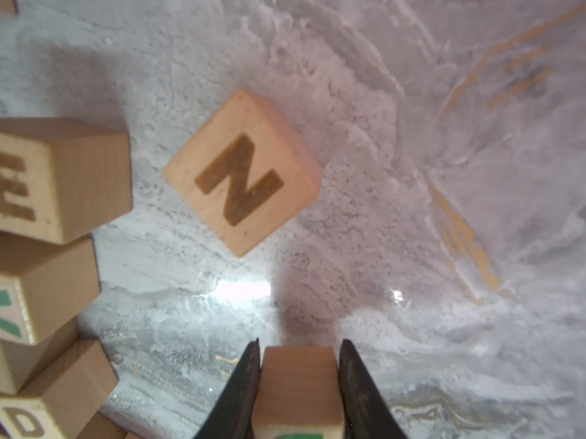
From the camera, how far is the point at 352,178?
0.088 meters

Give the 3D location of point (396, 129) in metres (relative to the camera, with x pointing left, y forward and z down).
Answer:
(-0.034, 0.081, -0.028)

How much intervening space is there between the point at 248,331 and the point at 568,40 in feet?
0.480

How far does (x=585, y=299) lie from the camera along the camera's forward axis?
0.300 ft

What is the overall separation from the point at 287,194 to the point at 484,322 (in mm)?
99

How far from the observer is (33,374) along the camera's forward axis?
0.367 feet

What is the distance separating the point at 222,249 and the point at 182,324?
0.152 ft

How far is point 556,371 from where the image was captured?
103mm

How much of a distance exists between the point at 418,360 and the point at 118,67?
6.31 inches

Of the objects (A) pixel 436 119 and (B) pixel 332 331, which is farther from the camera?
(B) pixel 332 331

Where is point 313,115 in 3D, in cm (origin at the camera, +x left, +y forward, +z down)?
(-0.7, 8.2, -3.3)

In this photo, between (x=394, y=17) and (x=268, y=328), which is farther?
(x=268, y=328)

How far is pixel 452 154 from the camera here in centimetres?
8.1

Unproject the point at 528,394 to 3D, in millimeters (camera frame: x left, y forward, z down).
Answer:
(-105, 109, 73)

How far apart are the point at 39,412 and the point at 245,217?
0.423ft

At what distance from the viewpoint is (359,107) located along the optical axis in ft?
0.262

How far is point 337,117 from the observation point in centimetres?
8.2

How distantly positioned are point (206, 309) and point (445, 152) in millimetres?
114

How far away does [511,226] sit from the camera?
0.086 meters

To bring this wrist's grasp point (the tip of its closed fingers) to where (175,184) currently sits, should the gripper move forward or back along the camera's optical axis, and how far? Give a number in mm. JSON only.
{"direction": "back", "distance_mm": 32}

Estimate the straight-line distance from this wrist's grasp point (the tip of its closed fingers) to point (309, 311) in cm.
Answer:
1.8

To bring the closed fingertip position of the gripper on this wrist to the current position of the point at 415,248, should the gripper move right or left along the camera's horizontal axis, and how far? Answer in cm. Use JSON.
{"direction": "right", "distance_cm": 4.5}

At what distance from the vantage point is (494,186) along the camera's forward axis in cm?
8.2

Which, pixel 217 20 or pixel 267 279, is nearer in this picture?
pixel 217 20

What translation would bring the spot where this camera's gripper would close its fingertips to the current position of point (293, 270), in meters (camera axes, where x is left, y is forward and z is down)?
(0.002, 0.007, -0.029)
